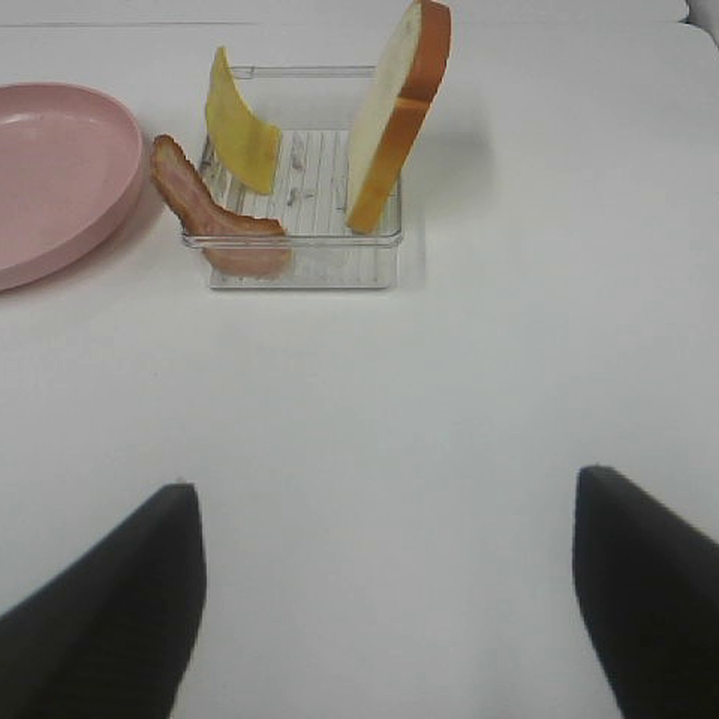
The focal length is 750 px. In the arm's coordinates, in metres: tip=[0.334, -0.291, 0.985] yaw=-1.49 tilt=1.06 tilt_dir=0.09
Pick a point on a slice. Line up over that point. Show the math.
Slice: pixel (412, 63)
Going straight down, the gripper lands: below the picture
Gap right in the picture ≈ 0.021 m
Gap up in the picture ≈ 0.314 m
Picture right, in the arm's axes = (cos(yaw), sin(yaw)) = (cos(-1.49), sin(-1.49)) = (0.081, -0.997)
Picture up, in the arm's axes = (-sin(yaw), cos(yaw)) = (0.997, 0.081)
Move = gap right × picture right + gap up × picture up = 0.021 × (0.081, -0.997) + 0.314 × (0.997, 0.081) = (0.315, 0.004) m
New position = tip + move = (0.334, -0.291) + (0.315, 0.004) = (0.649, -0.287) m
Distance to move = √(0.315² + 0.004²) = 0.315 m
Lined up to begin with (within 0.02 m)? 0.315 ≥ 0.02, so no
